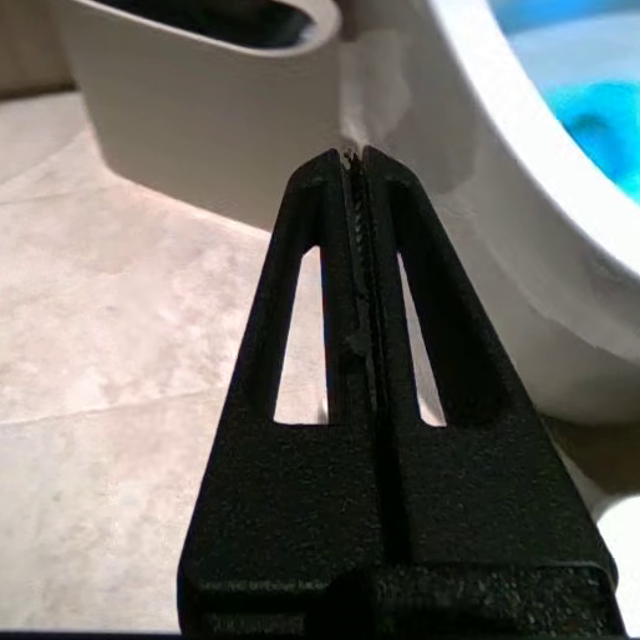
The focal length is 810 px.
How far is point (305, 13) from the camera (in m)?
0.841
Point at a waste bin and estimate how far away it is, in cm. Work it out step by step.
Pixel: (196, 91)
Edge pixels: (60, 32), (341, 126)
Apparent size = sqrt((341 - 60)**2 + (126 - 32)**2) = 296 px
True size ~ 32.2 cm
Distance = focal length * true size / apparent size = 810 * 32.2 / 296 = 88.1 cm
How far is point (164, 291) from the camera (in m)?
0.977
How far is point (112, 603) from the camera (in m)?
0.787
